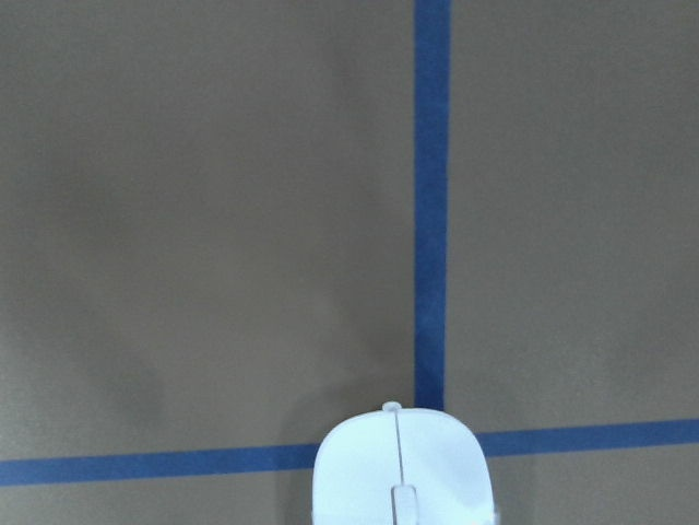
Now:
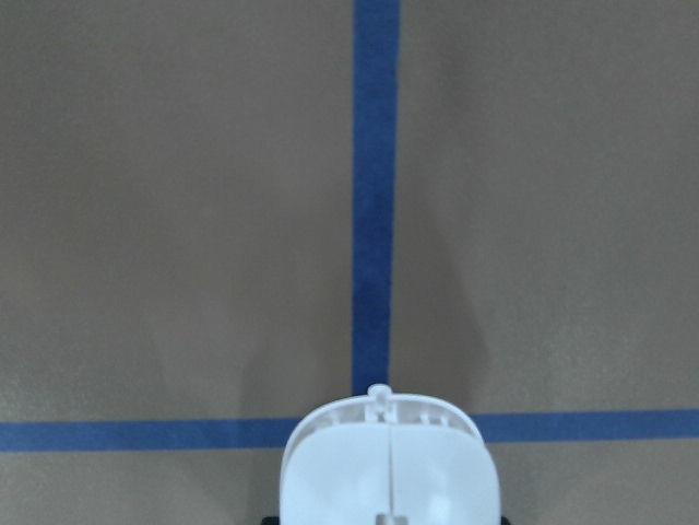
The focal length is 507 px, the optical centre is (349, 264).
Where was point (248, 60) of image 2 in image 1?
[329, 156]
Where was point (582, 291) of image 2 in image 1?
[601, 327]
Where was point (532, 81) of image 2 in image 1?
[554, 164]
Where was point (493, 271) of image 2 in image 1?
[527, 314]
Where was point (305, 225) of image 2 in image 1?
[373, 282]
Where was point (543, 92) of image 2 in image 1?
[563, 172]
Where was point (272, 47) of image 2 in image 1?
[348, 146]
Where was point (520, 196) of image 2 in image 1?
[547, 253]
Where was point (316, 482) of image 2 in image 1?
[392, 494]
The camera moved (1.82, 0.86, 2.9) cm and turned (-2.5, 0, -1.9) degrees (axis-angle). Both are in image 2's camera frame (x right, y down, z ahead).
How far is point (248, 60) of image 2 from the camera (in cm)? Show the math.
Match in image 1: (329, 156)
Lens distortion: small
Without the rotation = (329, 156) rotated by (2.5, 0, 1.9) degrees = (333, 132)
Shift in x = 333 - 248 = 85 px
Pixels from centre = 333 - 349 = -16 px
Depth = (focal length * move right - pixels from centre * move ahead) / shift = (507 * 1.82 - (-16) * 2.9) / 85 = (922.74 - (-46.4)) / 85 = 969.14 / 85 = 11.4 cm
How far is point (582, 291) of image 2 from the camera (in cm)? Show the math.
Match in image 1: (601, 327)
Lens distortion: small
Without the rotation = (601, 327) rotated by (2.5, 0, 1.9) degrees = (598, 313)
Shift in y = 313 - 291 = 22 px
Pixels from centre = 313 - 264 = 49 px
Depth = (focal length * move down - pixels from centre * move ahead) / shift = (507 * 0.86 - 49 * 2.9) / 22 = (436.02 - 142.1) / 22 = 293.92 / 22 = 13.4 cm
